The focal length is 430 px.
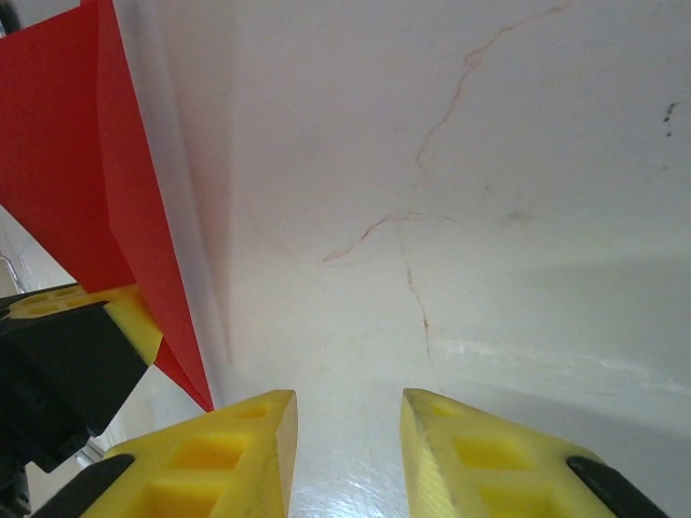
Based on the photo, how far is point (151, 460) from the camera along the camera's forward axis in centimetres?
6.3

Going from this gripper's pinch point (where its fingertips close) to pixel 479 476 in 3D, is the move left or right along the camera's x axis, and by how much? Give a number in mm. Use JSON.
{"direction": "right", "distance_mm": 18}

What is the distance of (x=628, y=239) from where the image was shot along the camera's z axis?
9.1cm

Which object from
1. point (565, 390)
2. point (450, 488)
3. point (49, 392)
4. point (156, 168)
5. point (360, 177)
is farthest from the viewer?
point (156, 168)

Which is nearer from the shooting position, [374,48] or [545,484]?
[545,484]

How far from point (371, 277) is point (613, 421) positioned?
0.077 metres

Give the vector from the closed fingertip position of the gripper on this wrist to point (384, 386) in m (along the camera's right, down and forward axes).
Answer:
(0.014, 0.013, 0.061)

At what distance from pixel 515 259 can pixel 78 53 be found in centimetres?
18.6

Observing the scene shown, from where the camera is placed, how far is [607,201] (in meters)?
0.092

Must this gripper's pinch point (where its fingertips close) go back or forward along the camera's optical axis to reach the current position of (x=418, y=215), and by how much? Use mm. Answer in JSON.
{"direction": "forward", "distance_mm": 30}

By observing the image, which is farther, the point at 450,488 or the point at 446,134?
the point at 446,134

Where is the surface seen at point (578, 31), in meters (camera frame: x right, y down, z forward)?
(0.048, -0.047, 0.086)

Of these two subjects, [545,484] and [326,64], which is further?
[326,64]

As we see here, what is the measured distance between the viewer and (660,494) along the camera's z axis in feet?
0.336

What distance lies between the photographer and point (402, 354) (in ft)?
0.476

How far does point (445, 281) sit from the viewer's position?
0.125 metres

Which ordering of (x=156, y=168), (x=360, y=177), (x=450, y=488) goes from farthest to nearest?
(x=156, y=168) → (x=360, y=177) → (x=450, y=488)

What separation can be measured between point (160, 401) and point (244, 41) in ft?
0.918

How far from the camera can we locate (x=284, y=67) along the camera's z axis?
0.141m

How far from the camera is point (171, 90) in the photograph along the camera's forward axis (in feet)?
0.620

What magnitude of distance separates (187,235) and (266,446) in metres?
0.172

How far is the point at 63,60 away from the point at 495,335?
0.194 metres

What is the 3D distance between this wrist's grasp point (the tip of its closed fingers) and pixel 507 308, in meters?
0.052

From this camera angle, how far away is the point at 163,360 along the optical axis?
0.213 m

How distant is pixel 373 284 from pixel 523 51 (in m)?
0.080

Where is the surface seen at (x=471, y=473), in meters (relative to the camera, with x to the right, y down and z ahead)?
(0.018, 0.031, 0.060)

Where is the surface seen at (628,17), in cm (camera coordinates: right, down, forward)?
(5.5, -4.6, 8.0)
